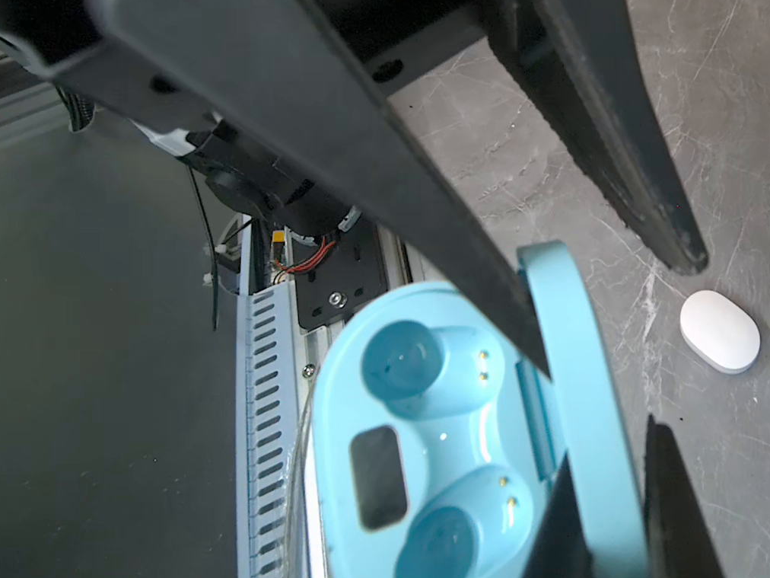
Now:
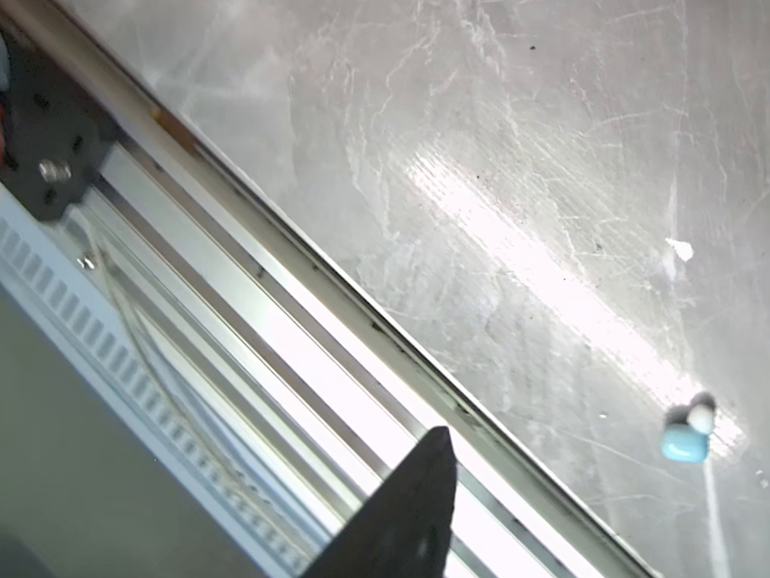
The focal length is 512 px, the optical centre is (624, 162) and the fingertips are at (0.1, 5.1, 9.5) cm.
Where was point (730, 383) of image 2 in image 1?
out of view
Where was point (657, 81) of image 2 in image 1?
[756, 497]
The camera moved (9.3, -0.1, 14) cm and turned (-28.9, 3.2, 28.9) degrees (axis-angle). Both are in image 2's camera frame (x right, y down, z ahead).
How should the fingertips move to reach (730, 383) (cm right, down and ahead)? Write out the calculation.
Same point in image 1: out of view, so can't triangulate
Estimated depth ≈ 23.5 cm
Right of the camera ≈ 4.9 cm
Down from the camera ≈ 9.5 cm
Offset = (right, down, depth) - fingertips = (4.9, 9.5, 23.5) - (0.1, 5.1, 9.5) = (4.8, 4.4, 14.0) cm
Is that point where the fingertips would close? no
